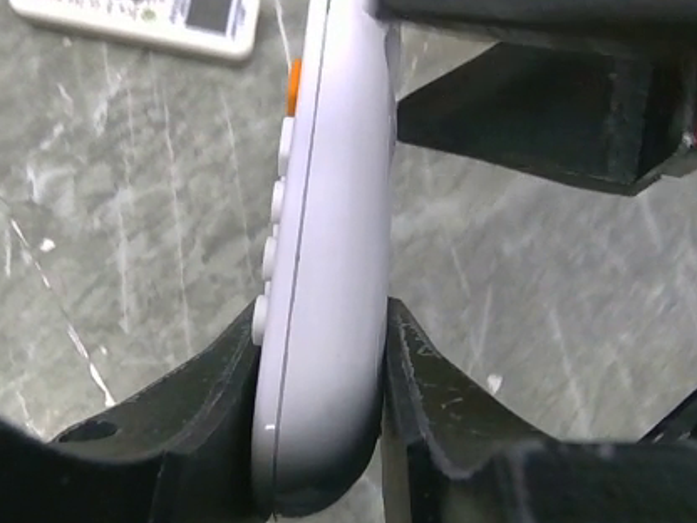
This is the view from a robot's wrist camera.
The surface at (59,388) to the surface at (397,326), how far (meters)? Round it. 0.24
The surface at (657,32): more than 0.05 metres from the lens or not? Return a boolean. true
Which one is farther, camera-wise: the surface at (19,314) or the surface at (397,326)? surface at (19,314)
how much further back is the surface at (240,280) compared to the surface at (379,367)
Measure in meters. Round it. 0.23
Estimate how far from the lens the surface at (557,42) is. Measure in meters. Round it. 0.12
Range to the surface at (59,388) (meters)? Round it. 0.31
